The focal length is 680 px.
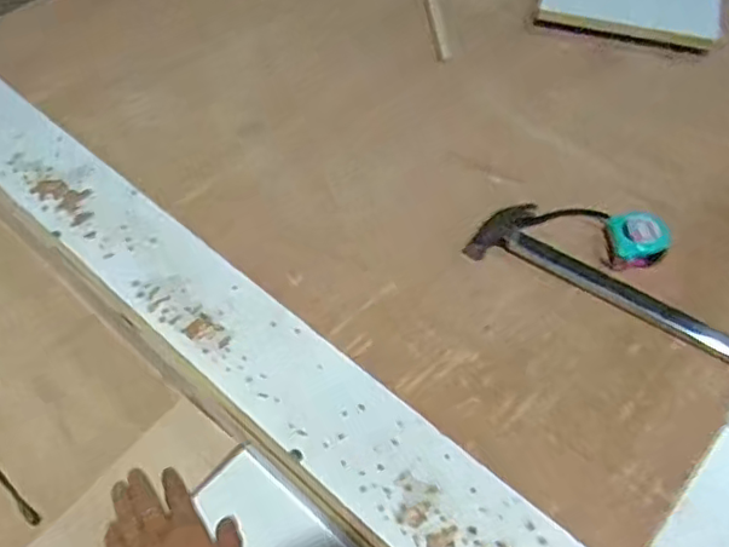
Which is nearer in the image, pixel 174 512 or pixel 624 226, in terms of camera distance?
pixel 174 512

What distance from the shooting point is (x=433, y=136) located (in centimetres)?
95.6

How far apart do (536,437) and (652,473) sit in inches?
4.36

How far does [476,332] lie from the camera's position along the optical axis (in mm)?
766

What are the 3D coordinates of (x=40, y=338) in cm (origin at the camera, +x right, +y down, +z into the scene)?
(-36.9, 7.4, 76.5)

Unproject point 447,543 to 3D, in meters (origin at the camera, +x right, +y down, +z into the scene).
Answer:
(0.074, 0.240, 0.612)

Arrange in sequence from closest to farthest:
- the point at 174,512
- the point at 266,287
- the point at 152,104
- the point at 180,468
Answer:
1. the point at 174,512
2. the point at 180,468
3. the point at 266,287
4. the point at 152,104

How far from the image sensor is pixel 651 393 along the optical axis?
71.8cm

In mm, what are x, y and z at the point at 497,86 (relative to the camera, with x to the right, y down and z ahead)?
(193, -272, 991)

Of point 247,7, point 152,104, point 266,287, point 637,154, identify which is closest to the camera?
point 266,287

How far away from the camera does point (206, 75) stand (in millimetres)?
1065

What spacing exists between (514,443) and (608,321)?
18.2 cm

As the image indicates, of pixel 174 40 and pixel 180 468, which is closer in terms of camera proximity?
pixel 180 468

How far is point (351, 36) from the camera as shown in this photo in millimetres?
1103

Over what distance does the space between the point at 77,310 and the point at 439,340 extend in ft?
1.389

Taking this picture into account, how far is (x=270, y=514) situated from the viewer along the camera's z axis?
2.033 ft

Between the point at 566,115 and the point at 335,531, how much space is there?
0.637 metres

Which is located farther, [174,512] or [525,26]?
[525,26]

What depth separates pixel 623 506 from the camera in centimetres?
64.7

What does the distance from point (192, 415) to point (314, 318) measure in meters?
0.172

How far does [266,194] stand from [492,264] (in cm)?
29.6

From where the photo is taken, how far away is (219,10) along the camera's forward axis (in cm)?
115.0

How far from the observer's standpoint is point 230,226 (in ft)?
2.756
